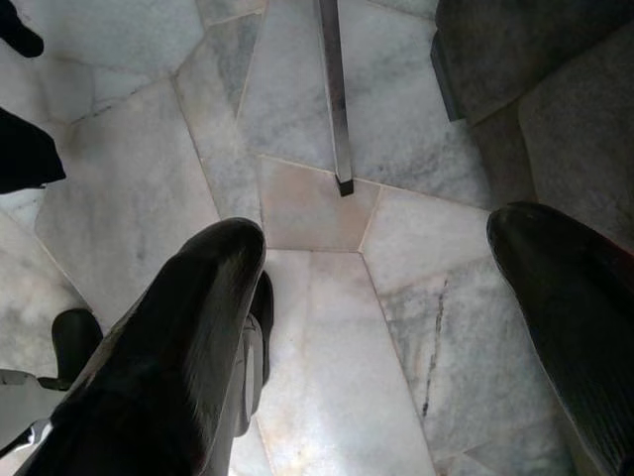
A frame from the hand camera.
The spot at (316, 226) appears at a camera distance of 26 inches.
Looking through the camera, the marble floor at (317, 377) is about 26 inches away.
The spot at (176, 146) has a depth from the camera of 25 inches.
In camera coordinates, the spot at (308, 227) has a depth of 26 inches.
